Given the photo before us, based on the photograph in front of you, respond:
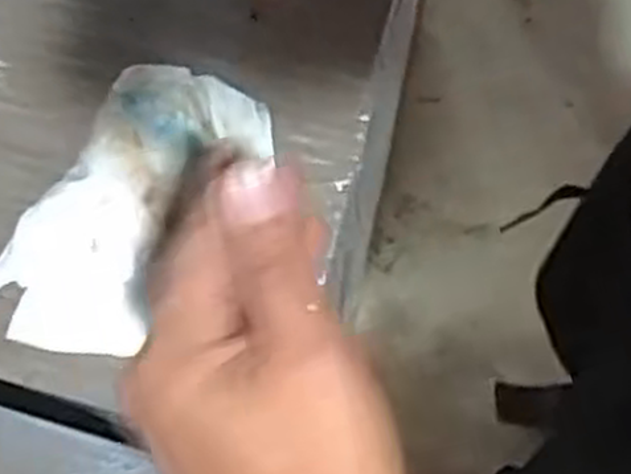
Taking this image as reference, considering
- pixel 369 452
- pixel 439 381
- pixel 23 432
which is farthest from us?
pixel 439 381

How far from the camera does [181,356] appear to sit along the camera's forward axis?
0.314m

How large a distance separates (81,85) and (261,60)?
0.110m

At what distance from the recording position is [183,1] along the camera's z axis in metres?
0.642

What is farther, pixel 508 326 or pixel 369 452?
pixel 508 326

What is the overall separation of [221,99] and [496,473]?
80.5cm

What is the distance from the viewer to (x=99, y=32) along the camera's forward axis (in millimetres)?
630

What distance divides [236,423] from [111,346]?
273 millimetres

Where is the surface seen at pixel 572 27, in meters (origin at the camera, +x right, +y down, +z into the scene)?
(0.381, -0.312, 1.544)

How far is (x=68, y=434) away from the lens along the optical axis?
0.530 m

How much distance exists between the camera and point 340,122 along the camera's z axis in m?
0.624

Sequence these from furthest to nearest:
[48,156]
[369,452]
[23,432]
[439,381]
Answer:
[439,381]
[48,156]
[23,432]
[369,452]

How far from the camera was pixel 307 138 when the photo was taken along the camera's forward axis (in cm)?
61.8

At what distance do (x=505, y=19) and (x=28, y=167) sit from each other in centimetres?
107.7

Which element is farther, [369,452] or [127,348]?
[127,348]

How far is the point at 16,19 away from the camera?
63.4 centimetres

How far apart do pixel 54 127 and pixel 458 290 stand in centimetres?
86.1

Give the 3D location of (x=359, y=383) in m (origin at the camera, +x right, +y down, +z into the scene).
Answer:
(0.013, 0.042, 0.311)

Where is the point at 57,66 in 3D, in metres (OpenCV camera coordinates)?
(-0.157, -0.103, 0.623)

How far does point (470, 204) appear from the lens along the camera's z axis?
1445 millimetres

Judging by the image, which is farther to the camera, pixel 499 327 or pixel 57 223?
pixel 499 327

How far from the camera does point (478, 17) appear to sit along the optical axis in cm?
154.0

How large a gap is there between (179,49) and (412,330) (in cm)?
80.0
